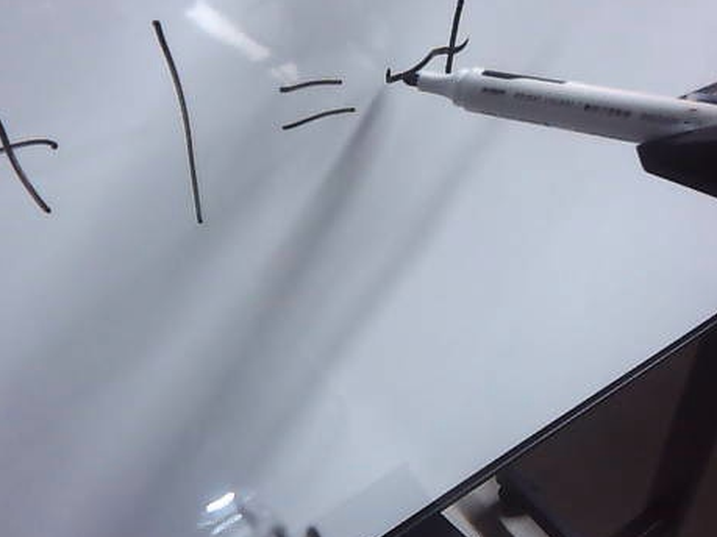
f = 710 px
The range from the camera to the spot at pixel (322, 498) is 0.392 m.
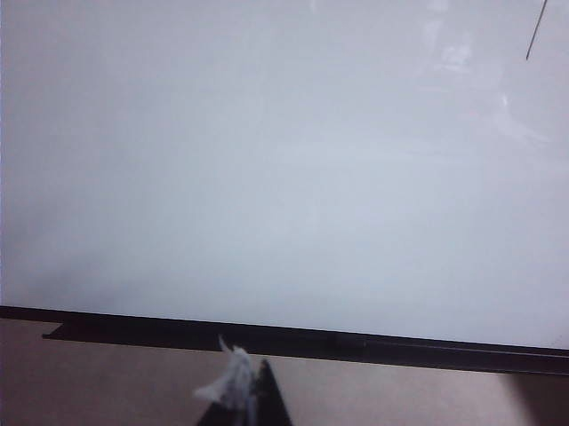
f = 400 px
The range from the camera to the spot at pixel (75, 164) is 0.357 m.
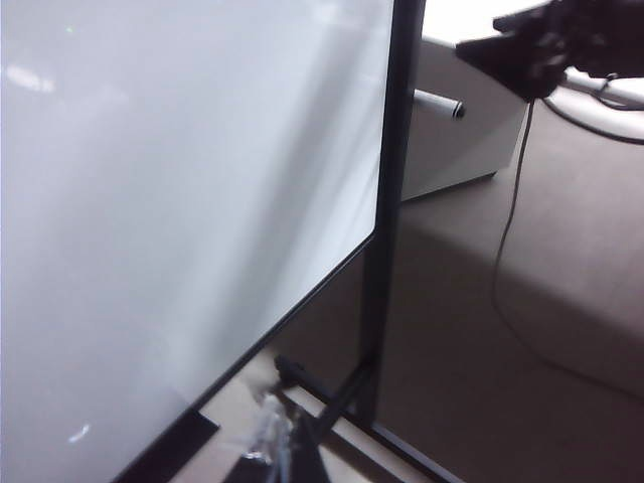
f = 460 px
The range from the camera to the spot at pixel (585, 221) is 1.664 m.
